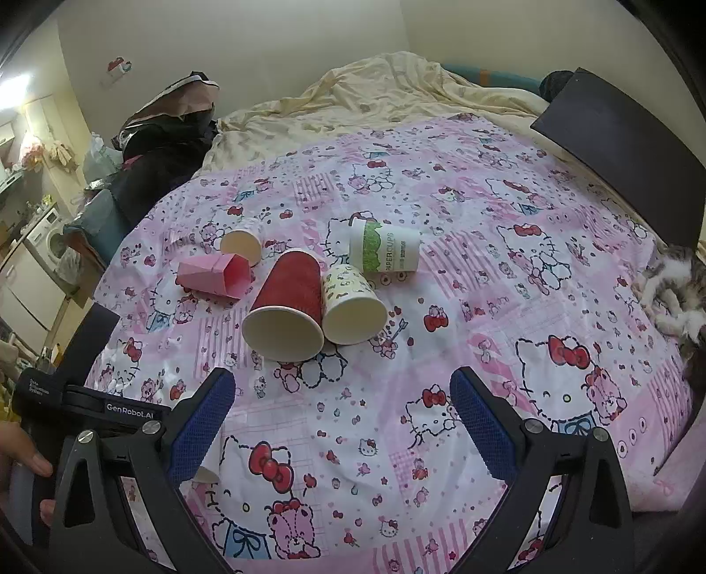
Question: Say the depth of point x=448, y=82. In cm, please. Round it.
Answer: Depth: 89 cm.

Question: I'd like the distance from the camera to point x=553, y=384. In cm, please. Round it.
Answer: Looks like 19 cm.

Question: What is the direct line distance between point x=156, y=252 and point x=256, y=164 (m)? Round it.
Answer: Approximately 0.45 m.

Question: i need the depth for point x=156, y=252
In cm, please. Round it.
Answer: Point x=156, y=252 sits about 49 cm away.

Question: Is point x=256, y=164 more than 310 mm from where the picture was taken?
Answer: yes

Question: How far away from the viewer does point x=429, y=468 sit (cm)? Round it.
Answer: Its depth is about 19 cm.

